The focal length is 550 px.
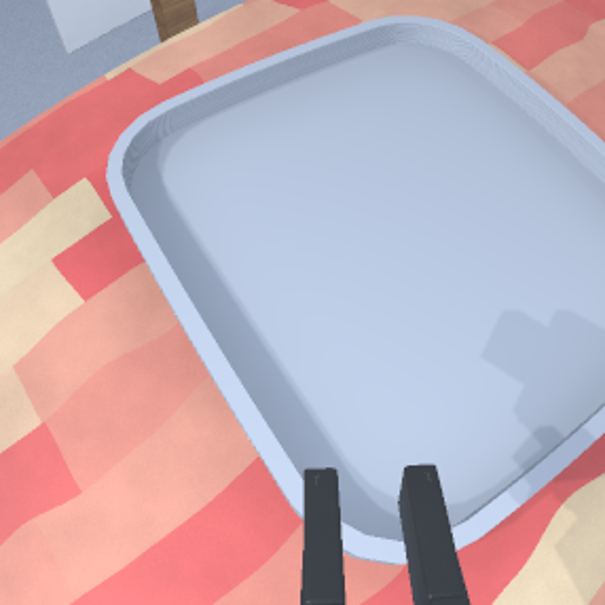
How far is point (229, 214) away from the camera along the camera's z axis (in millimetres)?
251

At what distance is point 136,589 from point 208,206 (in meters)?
0.170

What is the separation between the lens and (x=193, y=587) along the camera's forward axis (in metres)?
0.178

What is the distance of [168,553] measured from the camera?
18.4 cm

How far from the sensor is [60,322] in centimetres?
23.0

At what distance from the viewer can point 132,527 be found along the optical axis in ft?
0.619

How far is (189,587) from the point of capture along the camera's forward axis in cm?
17.8

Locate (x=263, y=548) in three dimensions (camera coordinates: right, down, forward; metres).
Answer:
(-0.014, 0.089, 0.185)

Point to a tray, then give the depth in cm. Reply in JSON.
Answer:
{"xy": [409, 269], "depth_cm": 23.5}

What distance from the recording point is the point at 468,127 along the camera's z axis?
0.277 metres

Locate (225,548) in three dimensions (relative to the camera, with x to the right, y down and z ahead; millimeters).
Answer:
(-28, 89, 185)

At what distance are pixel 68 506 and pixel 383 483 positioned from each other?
0.122m

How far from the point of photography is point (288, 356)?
218 mm
